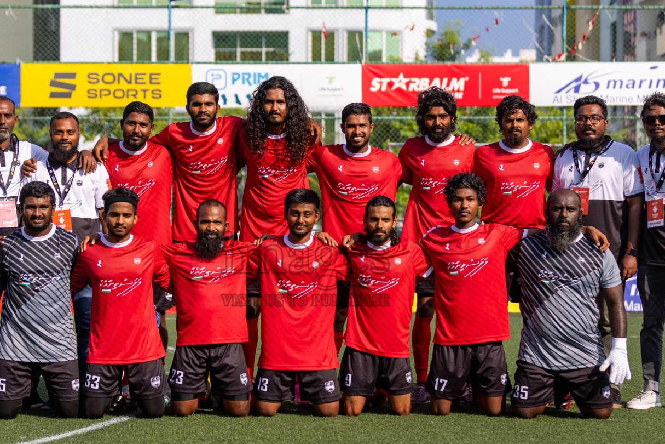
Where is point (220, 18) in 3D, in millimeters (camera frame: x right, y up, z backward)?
(-4027, 7296, -29341)

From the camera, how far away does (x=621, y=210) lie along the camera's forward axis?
5959 millimetres

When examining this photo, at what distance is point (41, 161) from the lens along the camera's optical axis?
604cm

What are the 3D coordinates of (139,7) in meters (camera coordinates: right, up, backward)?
(-3.50, 3.88, -14.75)

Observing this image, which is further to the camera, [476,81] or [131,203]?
[476,81]

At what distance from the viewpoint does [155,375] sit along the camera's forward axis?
17.8 ft

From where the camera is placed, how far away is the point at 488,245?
559 cm

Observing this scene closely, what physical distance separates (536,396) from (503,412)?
1.03 feet

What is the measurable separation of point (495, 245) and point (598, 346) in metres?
0.95

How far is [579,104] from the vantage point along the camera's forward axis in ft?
19.7

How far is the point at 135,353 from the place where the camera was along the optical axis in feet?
17.8

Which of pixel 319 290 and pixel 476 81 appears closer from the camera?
pixel 319 290

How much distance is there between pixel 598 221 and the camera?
594 centimetres

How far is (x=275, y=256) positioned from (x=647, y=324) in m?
2.74

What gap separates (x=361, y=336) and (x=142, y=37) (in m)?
24.3

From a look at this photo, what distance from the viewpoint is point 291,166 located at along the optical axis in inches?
241

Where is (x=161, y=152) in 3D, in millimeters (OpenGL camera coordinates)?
(-1308, 534, -6246)

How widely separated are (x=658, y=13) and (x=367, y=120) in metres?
27.6

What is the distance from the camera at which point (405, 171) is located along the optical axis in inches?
249

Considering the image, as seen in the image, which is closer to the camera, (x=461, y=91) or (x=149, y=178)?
(x=149, y=178)

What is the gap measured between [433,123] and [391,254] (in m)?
1.13
